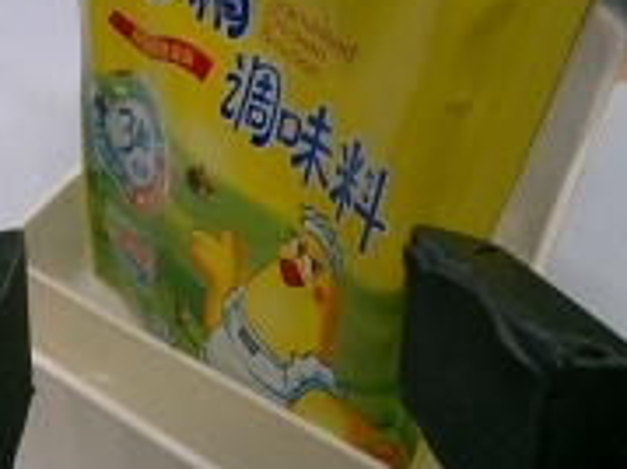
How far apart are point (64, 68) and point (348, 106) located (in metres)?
0.272

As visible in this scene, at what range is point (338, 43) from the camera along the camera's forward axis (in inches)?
5.68

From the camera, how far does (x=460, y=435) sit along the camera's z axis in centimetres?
9.0

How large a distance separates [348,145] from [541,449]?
0.082 m

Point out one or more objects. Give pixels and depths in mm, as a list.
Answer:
- yellow chicken-seasoning pouch [320, 75]: 152 mm

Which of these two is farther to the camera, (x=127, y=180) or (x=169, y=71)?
(x=127, y=180)

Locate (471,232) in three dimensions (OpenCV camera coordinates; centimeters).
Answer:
(2.6, 0.0, 13.7)

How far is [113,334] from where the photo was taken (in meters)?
0.208

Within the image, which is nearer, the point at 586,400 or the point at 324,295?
the point at 586,400

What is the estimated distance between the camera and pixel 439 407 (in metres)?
0.095

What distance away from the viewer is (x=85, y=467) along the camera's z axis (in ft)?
0.606

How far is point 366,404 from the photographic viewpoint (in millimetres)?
175

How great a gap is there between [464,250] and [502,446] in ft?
0.083

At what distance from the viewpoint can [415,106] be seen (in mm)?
130

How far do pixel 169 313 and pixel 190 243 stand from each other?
31 mm

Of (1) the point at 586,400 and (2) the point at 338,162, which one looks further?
(2) the point at 338,162

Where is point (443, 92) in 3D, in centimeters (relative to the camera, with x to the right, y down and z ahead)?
(1.9, -2.2, 12.4)

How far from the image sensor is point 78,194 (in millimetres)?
254
